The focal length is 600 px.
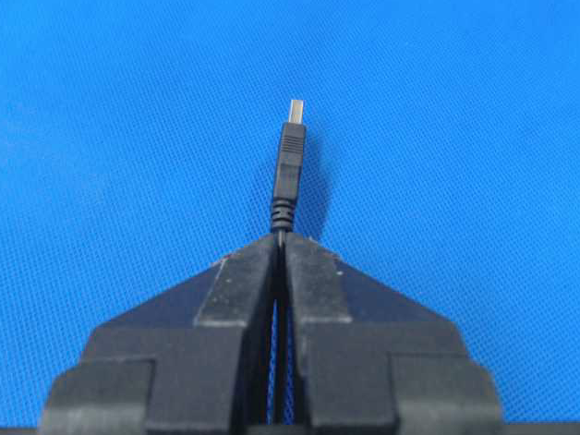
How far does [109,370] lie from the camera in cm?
7.9

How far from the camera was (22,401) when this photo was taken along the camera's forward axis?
15.7 cm

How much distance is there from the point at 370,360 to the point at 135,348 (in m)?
0.033

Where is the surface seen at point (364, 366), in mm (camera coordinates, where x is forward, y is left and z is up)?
(81, -10, -20)

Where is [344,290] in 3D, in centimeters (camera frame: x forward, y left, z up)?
(11.0, -1.0, -1.3)

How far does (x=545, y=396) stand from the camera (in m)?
0.153

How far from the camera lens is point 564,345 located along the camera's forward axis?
0.159m

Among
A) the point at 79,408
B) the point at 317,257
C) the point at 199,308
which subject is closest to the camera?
the point at 79,408

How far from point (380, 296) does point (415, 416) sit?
0.105 ft

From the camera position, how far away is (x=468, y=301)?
16.4 cm

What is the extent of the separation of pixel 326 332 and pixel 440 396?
18mm

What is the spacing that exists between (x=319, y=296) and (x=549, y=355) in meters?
0.084

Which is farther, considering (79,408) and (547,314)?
(547,314)

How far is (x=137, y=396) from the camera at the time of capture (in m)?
0.077

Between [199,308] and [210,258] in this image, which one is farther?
[210,258]

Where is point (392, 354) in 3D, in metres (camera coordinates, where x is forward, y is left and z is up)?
(0.083, -0.014, -0.019)

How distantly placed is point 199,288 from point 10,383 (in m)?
0.081

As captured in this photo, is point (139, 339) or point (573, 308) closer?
point (139, 339)

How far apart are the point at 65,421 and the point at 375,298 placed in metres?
0.054

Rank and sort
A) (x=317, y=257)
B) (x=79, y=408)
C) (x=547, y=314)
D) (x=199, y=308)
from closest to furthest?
1. (x=79, y=408)
2. (x=199, y=308)
3. (x=317, y=257)
4. (x=547, y=314)

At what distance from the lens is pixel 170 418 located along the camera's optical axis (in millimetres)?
76

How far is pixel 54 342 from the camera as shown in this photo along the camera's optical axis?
16.5 centimetres

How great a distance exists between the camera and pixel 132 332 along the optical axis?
0.090 meters
